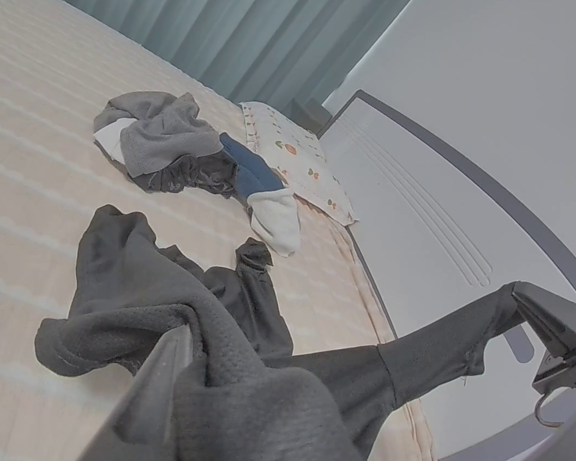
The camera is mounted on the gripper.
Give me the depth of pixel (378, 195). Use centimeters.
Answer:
100.5 cm
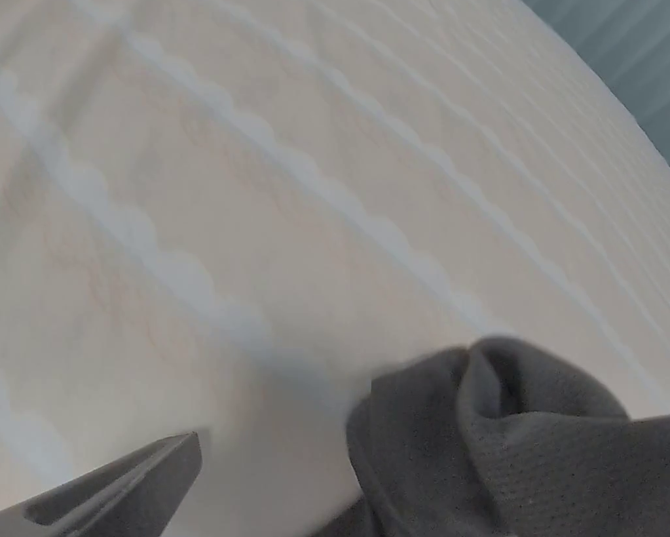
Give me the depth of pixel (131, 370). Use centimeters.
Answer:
9.8 cm
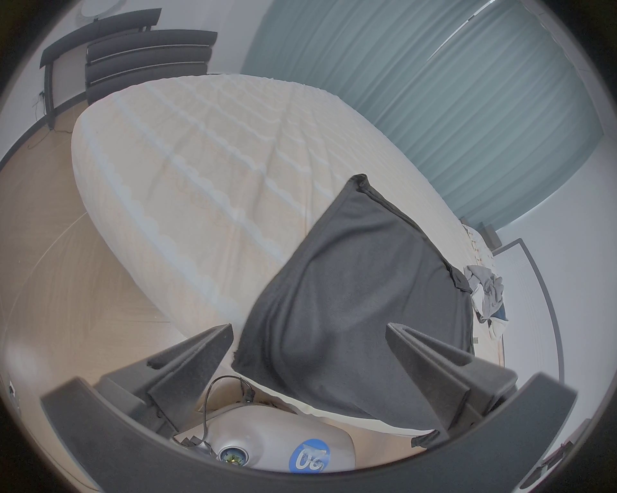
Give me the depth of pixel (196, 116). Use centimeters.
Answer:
20.3 cm
